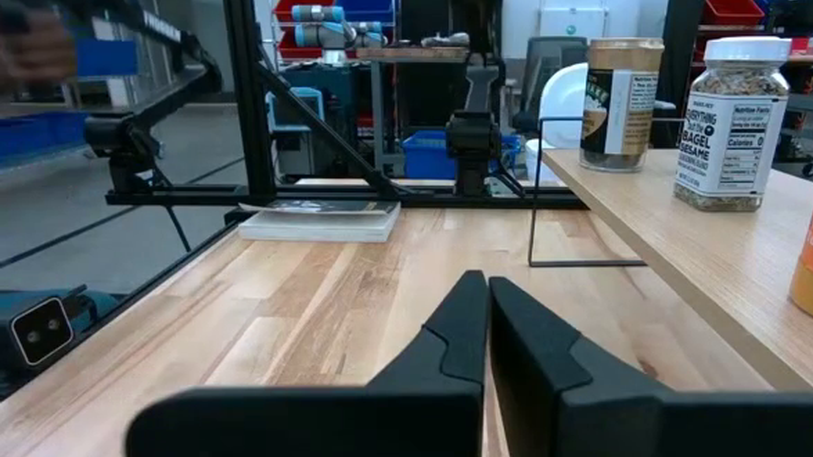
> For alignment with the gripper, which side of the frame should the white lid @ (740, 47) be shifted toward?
left
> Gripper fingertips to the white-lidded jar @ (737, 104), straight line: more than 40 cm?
no
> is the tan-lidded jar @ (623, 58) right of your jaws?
yes
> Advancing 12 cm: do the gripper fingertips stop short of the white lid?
yes
